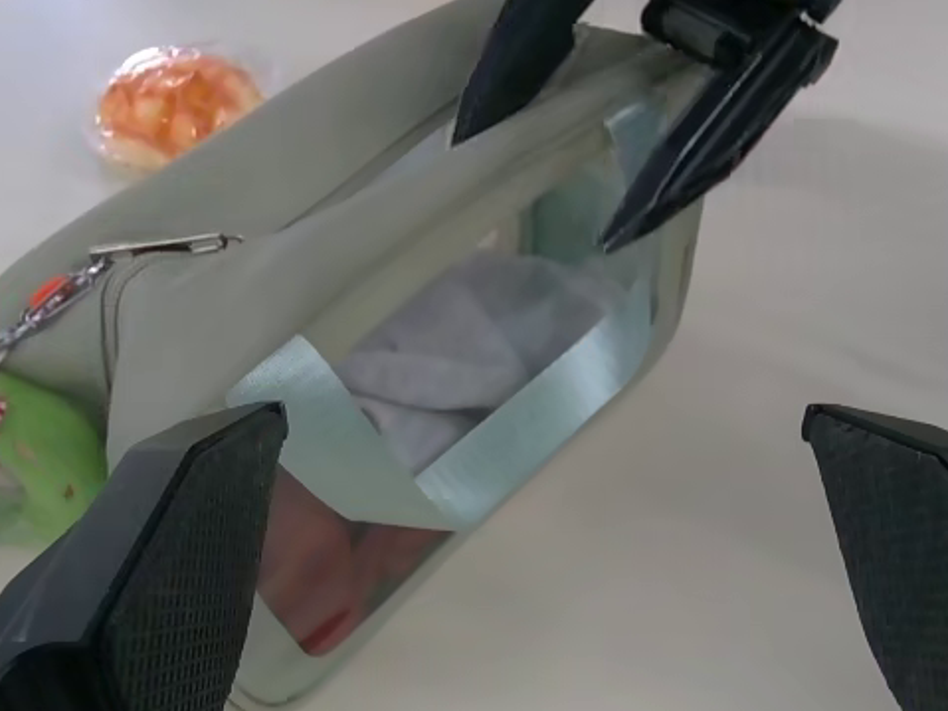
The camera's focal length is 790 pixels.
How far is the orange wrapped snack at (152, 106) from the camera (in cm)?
44.9
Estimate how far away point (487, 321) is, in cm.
29.2
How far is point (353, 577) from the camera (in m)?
0.250
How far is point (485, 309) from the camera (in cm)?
29.6
